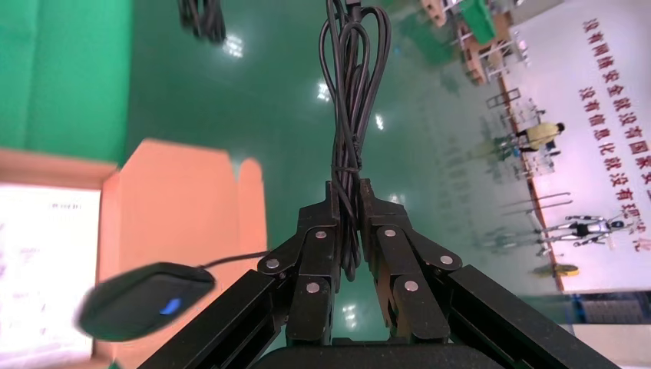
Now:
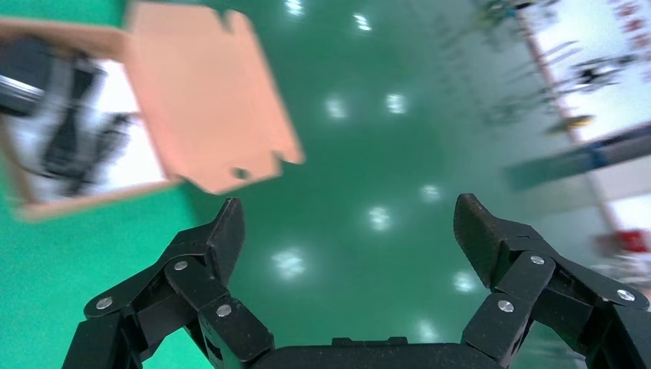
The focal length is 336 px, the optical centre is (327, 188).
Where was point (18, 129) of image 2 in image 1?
out of view
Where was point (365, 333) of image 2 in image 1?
out of view
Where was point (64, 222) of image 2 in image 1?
out of view
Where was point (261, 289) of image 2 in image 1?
out of view
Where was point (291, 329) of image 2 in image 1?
out of view
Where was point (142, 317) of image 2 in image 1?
on the gripper
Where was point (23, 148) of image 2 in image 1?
out of view
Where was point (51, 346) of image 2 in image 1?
out of view
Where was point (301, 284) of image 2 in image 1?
out of view
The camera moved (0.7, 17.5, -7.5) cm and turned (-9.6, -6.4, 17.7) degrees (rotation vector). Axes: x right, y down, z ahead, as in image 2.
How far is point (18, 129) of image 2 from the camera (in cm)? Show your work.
Match in image 1: out of view, so can't triangulate
Depth by eye ≈ 40.9 cm
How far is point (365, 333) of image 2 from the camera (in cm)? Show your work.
Match in image 1: out of view, so can't triangulate
Depth by eye ≈ 62.0 cm
